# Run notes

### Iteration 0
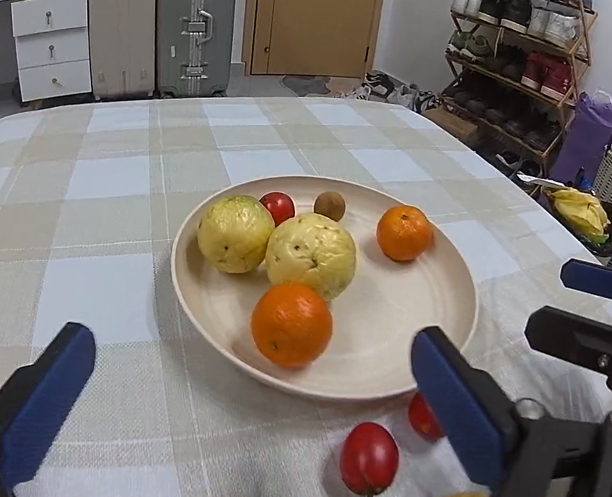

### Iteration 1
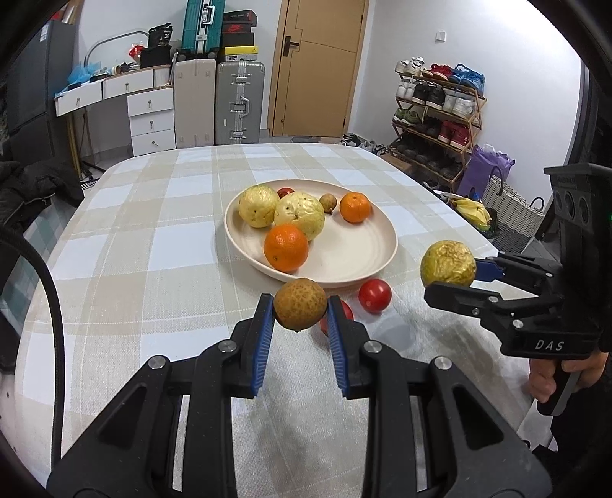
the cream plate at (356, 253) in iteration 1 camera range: 308 mm
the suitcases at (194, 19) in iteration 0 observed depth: 1701 mm
